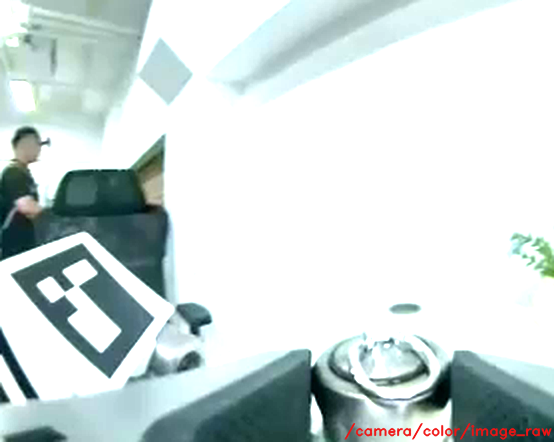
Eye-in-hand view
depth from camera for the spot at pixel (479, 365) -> 0.081 m.
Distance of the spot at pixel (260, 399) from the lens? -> 0.089 m.
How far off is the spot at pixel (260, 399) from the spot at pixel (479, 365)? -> 0.073 m.
